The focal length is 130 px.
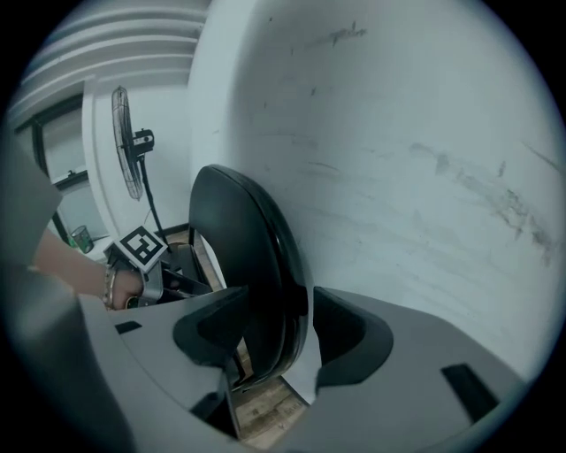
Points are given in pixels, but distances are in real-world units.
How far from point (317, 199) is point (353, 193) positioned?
2.8cm

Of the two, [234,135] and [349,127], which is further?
[234,135]

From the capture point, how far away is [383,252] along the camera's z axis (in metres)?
0.069

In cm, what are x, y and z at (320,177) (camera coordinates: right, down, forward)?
(2.7, -3.5, 9.0)

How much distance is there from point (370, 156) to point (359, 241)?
0.172 ft

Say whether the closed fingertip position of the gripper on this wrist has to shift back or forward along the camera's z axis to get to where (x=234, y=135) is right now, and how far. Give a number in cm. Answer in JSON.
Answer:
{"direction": "forward", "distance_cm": 6.7}

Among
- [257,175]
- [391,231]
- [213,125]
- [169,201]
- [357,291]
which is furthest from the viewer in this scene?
[169,201]

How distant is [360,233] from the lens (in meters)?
0.078

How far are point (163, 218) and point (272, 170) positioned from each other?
1.723 meters

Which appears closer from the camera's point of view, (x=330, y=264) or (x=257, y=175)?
(x=330, y=264)

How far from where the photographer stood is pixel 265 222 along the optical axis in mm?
106

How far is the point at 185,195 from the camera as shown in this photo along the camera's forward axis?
125.3 centimetres

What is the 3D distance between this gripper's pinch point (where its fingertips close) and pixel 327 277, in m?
0.046

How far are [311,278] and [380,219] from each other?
0.273 feet

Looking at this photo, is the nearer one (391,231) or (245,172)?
(391,231)

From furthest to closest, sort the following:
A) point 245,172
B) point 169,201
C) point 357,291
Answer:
point 169,201 > point 245,172 > point 357,291

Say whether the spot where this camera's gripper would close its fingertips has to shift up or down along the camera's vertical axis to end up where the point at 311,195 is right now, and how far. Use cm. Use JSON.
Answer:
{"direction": "up", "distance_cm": 7.7}

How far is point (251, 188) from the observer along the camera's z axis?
0.390 ft

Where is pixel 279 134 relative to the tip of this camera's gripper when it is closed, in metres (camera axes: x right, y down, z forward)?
(0.004, -0.136, 0.001)

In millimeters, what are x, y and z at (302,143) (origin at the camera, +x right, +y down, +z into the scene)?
(15, -63, 93)

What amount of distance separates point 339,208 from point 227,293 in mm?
92

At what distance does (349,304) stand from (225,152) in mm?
272

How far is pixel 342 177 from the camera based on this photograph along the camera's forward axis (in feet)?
0.257

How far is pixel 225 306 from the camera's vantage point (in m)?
0.064

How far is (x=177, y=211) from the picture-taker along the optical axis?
1.283 metres

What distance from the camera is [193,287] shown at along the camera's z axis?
0.649 ft

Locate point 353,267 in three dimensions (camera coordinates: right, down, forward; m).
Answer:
(0.050, 0.030, 0.087)
